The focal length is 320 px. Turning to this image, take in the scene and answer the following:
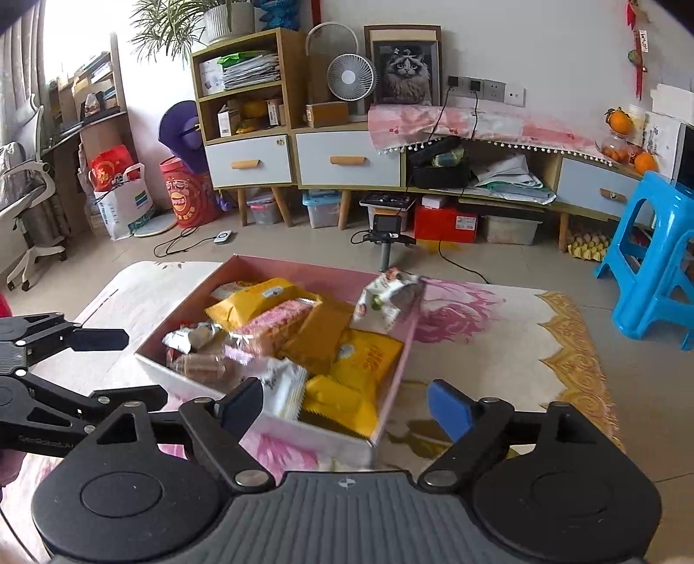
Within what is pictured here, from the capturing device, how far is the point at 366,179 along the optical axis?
1046 mm

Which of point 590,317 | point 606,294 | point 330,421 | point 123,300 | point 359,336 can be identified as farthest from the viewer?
point 606,294

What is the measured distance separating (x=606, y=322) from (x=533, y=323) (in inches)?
27.55

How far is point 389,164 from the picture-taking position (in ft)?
3.24

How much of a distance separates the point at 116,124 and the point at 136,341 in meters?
1.81

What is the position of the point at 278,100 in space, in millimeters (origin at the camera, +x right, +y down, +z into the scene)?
(-272, -796, 1038)

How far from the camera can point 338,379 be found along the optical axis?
0.24 metres

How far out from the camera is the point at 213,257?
3.754 feet

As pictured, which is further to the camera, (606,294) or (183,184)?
(183,184)

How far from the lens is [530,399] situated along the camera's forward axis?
10.11 inches

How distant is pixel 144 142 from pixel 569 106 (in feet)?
6.81

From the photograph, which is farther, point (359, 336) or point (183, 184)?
point (183, 184)

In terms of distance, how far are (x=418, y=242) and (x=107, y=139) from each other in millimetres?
1804

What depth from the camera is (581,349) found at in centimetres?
29.5

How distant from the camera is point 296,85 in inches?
36.66

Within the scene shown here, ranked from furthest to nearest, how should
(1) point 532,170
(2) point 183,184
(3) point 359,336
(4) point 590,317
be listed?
1. (2) point 183,184
2. (1) point 532,170
3. (4) point 590,317
4. (3) point 359,336

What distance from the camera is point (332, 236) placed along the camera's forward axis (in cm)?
118.6

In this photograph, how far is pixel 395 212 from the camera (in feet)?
3.62

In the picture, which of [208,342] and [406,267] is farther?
[406,267]

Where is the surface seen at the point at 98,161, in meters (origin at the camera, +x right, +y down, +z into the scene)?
(-1.292, -0.748, 1.155)

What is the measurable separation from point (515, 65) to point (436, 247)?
0.81 metres

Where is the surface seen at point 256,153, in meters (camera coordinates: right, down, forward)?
(-0.337, -0.561, 1.050)

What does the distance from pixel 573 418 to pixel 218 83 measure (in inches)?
52.20
